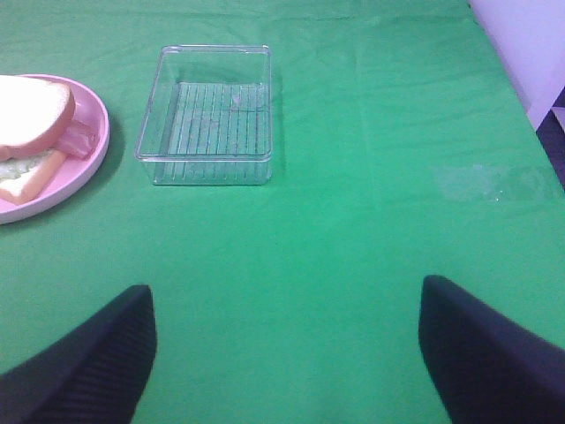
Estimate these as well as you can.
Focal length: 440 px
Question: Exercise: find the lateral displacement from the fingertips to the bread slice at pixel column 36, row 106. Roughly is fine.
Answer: 24 centimeters to the left

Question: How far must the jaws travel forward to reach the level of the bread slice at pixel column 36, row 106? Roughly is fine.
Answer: 35 centimeters

